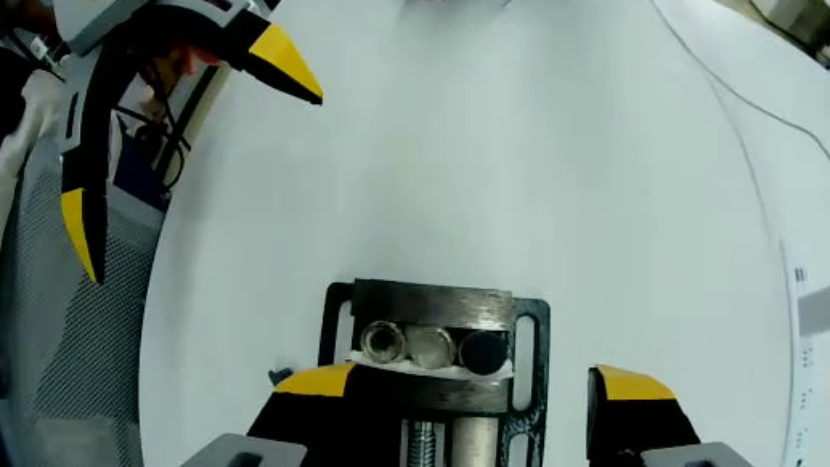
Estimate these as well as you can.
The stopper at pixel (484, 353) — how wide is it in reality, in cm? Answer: Something like 2.0 cm.
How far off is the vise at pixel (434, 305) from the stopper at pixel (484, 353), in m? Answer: About 0.038 m apart.
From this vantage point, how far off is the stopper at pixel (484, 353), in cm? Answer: Maybe 13.0 cm.
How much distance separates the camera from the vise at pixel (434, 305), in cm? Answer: It's about 15.8 cm away.
